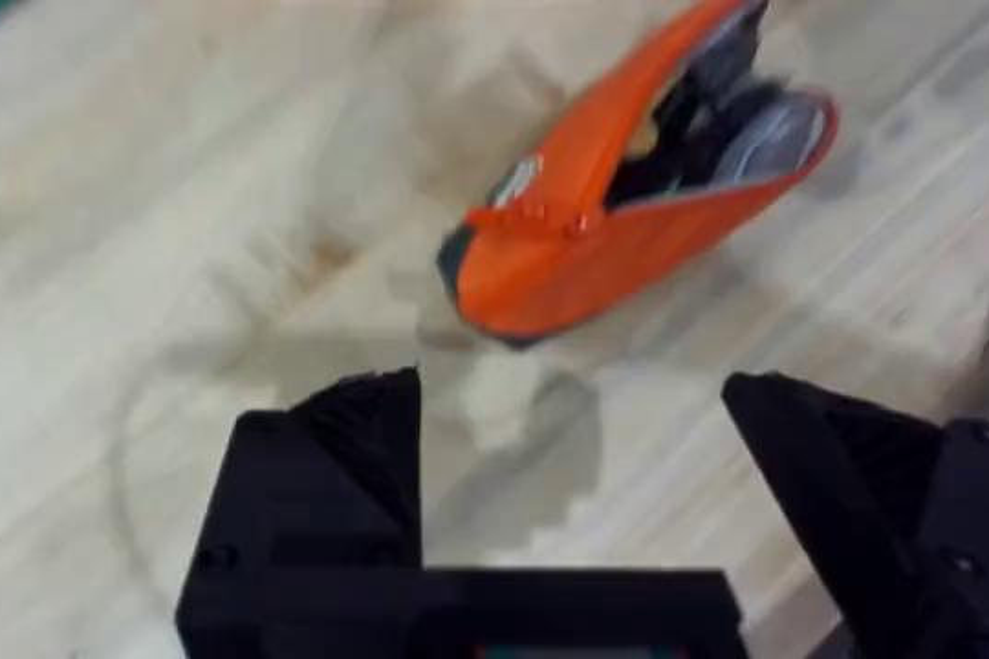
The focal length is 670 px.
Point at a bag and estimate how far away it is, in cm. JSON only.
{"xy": [610, 218], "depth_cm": 30.8}
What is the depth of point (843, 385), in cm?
43.0
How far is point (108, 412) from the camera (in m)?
0.361
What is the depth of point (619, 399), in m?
0.406
